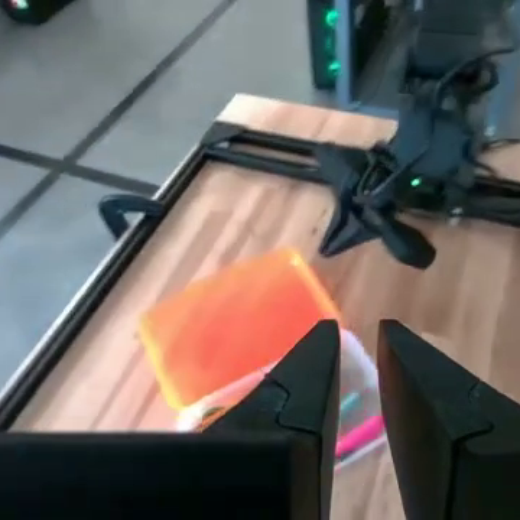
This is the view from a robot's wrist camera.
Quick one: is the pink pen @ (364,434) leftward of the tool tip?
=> No.
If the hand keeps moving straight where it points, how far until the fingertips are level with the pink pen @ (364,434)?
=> 309 millimeters.
